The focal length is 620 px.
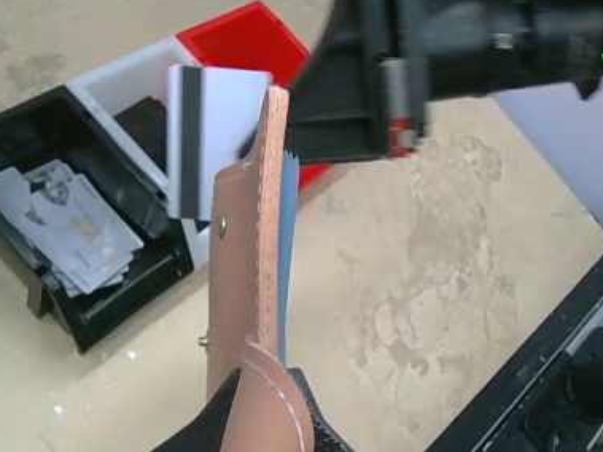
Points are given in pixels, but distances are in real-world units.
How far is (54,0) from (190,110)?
0.405m

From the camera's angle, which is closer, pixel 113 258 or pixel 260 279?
pixel 260 279

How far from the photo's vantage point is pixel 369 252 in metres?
0.661

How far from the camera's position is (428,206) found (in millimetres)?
731

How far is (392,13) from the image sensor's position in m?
0.316

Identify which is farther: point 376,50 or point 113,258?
point 113,258

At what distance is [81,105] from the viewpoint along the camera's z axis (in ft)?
1.679

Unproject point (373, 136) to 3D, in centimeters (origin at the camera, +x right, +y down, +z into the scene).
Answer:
(3.8, -4.7, 33.0)

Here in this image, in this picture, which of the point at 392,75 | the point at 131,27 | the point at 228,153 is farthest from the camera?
the point at 131,27

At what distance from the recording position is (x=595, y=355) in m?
0.678

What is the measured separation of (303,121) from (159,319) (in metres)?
0.267

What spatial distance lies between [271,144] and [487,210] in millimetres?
694

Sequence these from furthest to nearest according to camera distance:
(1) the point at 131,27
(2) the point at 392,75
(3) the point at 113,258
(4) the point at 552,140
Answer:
(4) the point at 552,140 → (1) the point at 131,27 → (3) the point at 113,258 → (2) the point at 392,75

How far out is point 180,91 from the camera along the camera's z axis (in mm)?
339

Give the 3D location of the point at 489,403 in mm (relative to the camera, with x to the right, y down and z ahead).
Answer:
(196, 185, 629)

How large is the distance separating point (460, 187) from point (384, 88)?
48.4cm

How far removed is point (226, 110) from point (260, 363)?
26.2 centimetres

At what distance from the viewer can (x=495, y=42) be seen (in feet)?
1.010

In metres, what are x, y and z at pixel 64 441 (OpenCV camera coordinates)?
(-0.179, 0.162, 0.453)

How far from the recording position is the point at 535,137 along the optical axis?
0.913m

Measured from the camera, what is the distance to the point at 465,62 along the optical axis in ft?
1.024

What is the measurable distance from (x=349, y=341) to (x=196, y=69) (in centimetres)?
34.1

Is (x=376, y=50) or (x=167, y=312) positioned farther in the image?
(x=167, y=312)
